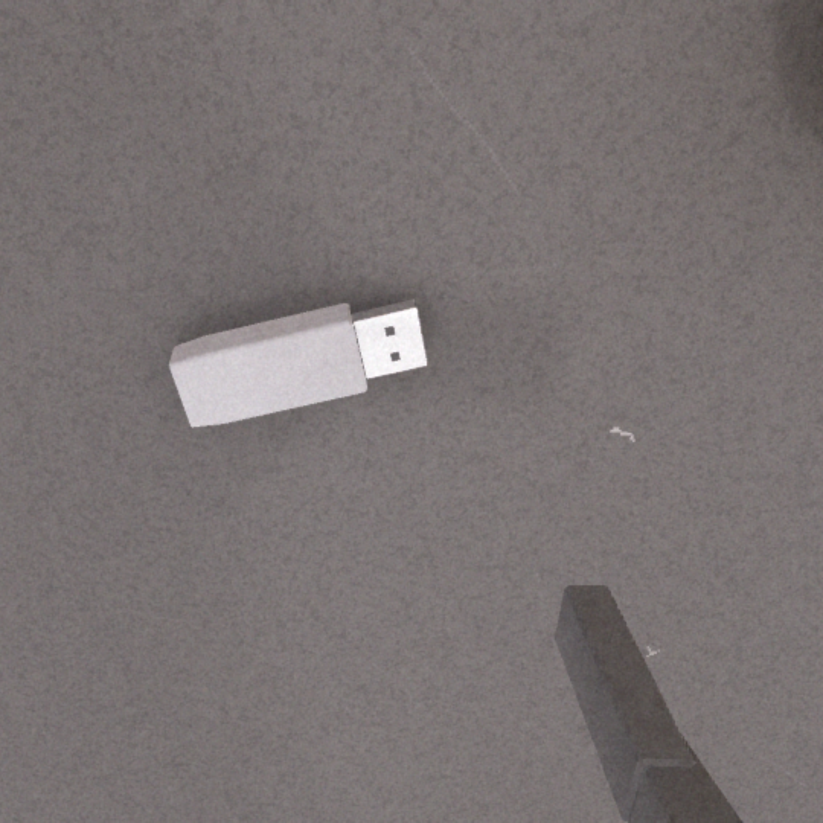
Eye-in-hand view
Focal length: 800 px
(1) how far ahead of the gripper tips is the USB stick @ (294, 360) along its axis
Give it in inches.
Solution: Approximately 2.0 inches.
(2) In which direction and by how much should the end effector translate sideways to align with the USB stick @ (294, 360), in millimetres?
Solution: Right: 15 millimetres.
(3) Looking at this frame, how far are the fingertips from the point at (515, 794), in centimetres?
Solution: Approximately 15.9 centimetres.
